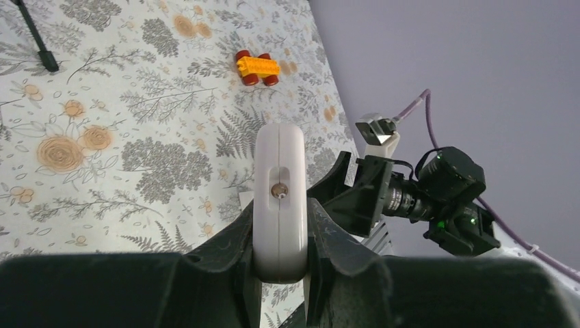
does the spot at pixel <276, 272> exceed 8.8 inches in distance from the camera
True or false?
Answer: False
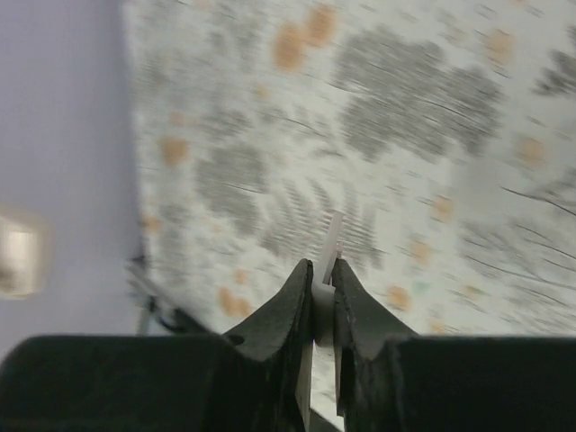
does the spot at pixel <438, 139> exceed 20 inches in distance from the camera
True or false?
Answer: False
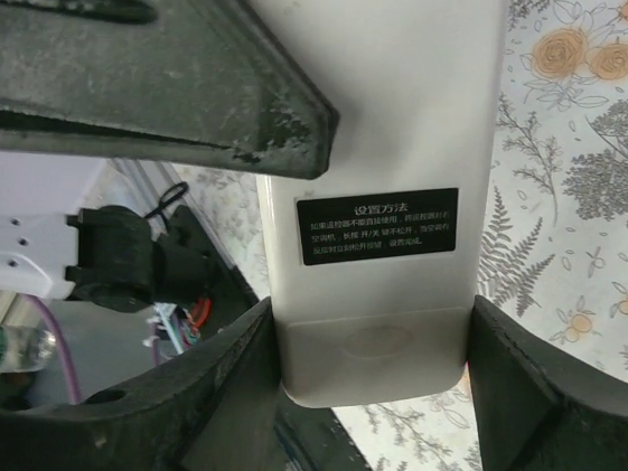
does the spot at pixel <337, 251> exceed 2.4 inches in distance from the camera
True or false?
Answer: True
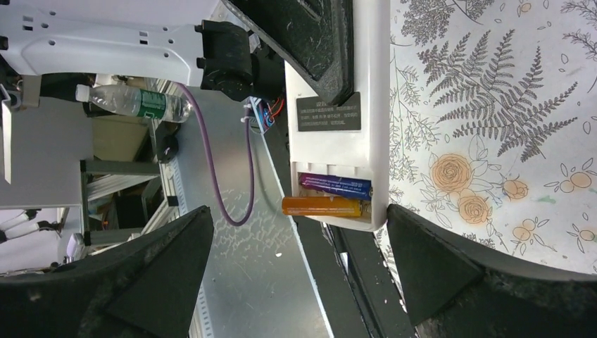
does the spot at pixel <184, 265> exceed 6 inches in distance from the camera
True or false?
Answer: False
